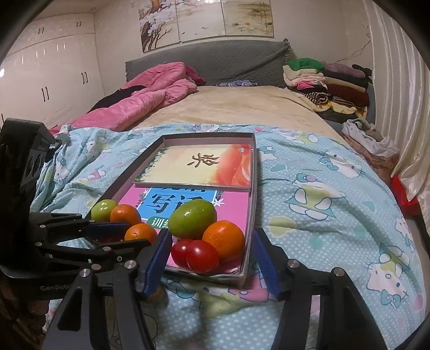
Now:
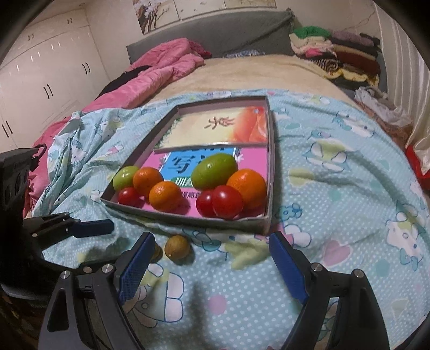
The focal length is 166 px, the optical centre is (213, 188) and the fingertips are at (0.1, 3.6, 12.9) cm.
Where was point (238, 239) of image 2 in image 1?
[211, 291]
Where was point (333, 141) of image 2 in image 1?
[318, 186]
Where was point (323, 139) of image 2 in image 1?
[308, 184]
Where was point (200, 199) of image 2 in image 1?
[175, 247]
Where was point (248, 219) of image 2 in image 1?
[222, 275]
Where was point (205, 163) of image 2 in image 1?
[183, 210]
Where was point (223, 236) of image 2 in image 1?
[197, 286]
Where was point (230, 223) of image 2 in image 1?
[204, 277]
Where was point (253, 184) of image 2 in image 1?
[229, 239]
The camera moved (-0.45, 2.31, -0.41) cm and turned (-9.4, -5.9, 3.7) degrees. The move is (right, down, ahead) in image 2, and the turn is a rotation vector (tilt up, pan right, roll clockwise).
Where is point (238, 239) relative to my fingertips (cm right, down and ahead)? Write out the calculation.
In image 1: (211, 291)
Lens distortion: too large to triangulate
Depth by eye ≈ 14.3 cm
Right of the camera ≈ 2.2 cm
Down from the camera ≈ 4.6 cm
From the fingertips = (right, down, depth) - fingertips = (2.2, 4.6, 14.3) - (0.1, 3.6, 12.9) = (2.1, 1.0, 1.4) cm
Between the fingers? maybe
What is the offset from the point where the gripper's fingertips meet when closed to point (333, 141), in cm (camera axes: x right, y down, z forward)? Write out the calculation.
In image 1: (318, 186)
Lens distortion: too large to triangulate
Depth by eye ≈ 18.8 cm
Right of the camera ≈ 17.6 cm
Down from the camera ≈ -6.9 cm
From the fingertips = (right, down, depth) - fingertips = (17.6, -6.9, 18.8) - (0.1, 3.6, 12.9) = (17.5, -10.5, 5.9) cm
Between the fingers? no
